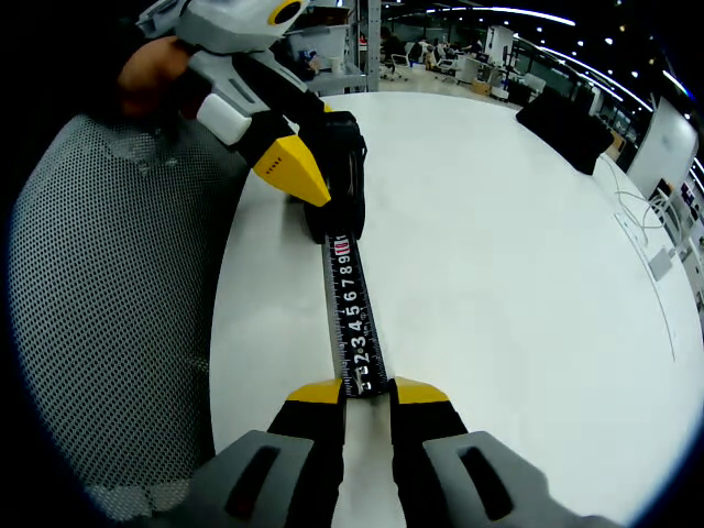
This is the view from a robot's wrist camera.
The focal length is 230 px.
proximity winner the spot at pixel 458,402 vs the spot at pixel 520,317: spot at pixel 458,402
the spot at pixel 230,428 or the spot at pixel 524,184 nearer camera: spot at pixel 230,428
camera depth of the blade at 352,319 (metres): 0.14
the blade at 352,319 ↔ the spot at pixel 520,317 distance (metres): 0.12
camera depth of the spot at pixel 530,274 (metres): 0.16
Euclidean the spot at pixel 230,428–the spot at pixel 530,274 (metres): 0.25
